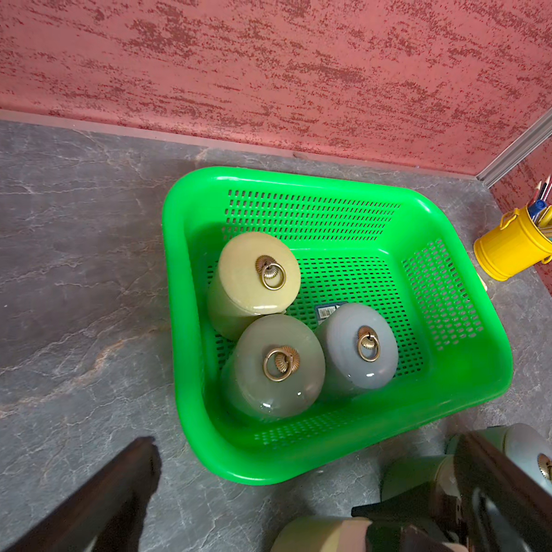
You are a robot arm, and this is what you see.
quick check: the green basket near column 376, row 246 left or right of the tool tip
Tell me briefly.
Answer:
Right.
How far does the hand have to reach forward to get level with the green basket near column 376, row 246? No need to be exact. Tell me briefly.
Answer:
397 mm ahead.
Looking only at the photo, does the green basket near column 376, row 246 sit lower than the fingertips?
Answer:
No.
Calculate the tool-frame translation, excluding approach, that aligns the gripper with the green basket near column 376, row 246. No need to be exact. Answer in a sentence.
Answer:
Move 111 mm right and 99 mm down.
